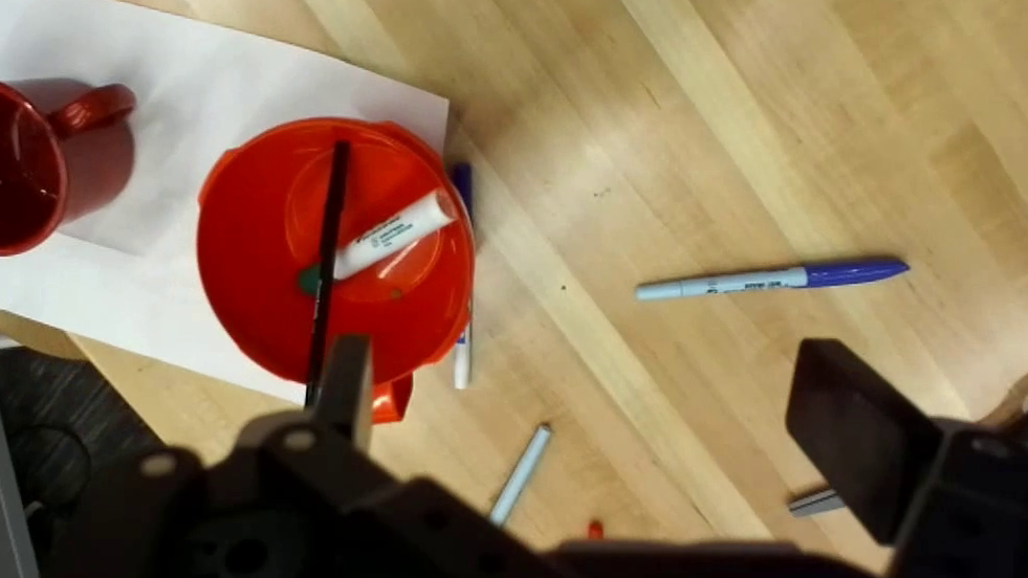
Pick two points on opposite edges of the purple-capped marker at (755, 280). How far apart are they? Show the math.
Actual span ≈ 14.3 cm
Edges: (635, 290), (907, 268)
Apparent span = sqrt((907 - 635)^2 + (290 - 268)^2) = 273 px
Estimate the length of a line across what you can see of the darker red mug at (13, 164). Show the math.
Actual span ≈ 9.0 cm
Edges: (10, 254), (16, 81)
Apparent span = sqrt((16 - 10)^2 + (254 - 81)^2) = 173 px
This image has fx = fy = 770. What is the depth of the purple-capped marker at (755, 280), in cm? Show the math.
Distance = focal length * actual span / apparent span = 770 * 14.3 / 273 = 40.3 cm
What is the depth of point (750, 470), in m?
0.466
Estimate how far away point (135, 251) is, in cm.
48.0
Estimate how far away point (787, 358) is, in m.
0.443
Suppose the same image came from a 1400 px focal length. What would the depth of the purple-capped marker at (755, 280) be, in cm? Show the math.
Distance = focal length * actual span / apparent span = 1400 * 14.3 / 273 = 73.3 cm
